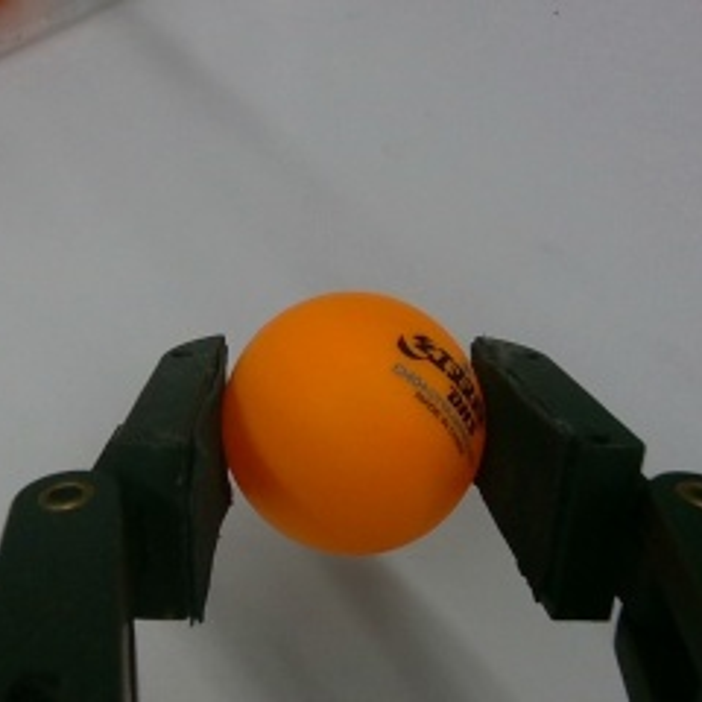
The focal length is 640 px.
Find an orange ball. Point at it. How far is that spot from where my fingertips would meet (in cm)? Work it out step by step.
Where the fingertips would meet: at (347, 387), depth ~ 11.2 cm
Orange ball: at (352, 413), depth ~ 7.1 cm
Forward = object depth - fingertip depth = 7.1 - 11.2 = -4.1 cm
Right of the fingertips ~ -0.3 cm
Down from the fingertips ~ 0.1 cm
Straight-line distance = sqrt(forward**2 + right**2 + down**2) = sqrt((-4.1)**2 + (-0.3)**2 + 0.1**2) = 4.1 cm
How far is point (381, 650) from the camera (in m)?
0.13
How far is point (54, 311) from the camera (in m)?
0.17
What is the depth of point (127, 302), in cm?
16.8
